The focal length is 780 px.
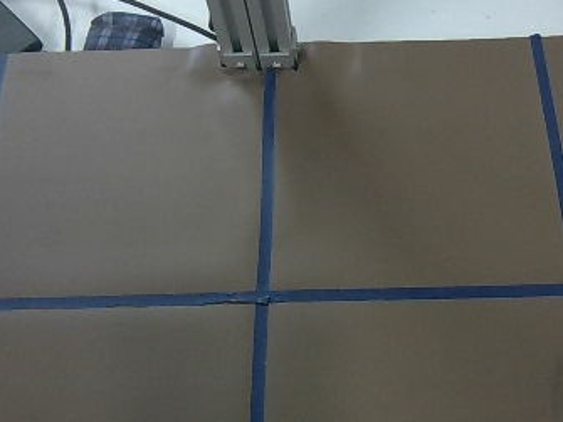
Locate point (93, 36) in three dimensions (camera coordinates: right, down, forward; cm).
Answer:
(-18.6, -17.4, 79.9)

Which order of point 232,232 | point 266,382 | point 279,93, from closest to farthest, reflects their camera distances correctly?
point 266,382
point 232,232
point 279,93

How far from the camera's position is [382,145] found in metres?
0.654

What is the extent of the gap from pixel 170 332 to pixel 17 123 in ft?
0.795

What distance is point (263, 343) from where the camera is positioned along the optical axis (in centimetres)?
59.3

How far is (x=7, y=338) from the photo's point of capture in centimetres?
61.9

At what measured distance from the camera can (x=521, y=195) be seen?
0.620m

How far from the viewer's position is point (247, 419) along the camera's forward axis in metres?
0.571

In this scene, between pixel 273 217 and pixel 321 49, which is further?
pixel 321 49

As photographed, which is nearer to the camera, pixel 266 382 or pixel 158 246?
pixel 266 382

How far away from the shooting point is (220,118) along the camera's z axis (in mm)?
682

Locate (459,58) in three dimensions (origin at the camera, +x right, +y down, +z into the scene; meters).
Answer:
(0.158, -0.136, 0.682)

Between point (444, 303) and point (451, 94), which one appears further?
point (451, 94)

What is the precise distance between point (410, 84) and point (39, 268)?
34.3cm

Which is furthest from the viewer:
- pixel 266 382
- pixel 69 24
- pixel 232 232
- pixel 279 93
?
pixel 69 24

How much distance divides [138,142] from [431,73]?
26.0 centimetres

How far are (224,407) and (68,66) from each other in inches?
13.60

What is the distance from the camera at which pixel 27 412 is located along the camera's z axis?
0.592 m

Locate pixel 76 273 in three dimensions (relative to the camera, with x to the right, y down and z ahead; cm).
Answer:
(-16.1, 4.9, 63.6)

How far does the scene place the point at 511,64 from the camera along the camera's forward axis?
0.673 metres

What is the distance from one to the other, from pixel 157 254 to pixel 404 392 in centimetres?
22.3

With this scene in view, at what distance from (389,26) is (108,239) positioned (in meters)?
0.357

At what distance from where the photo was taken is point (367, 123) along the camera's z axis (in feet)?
2.178
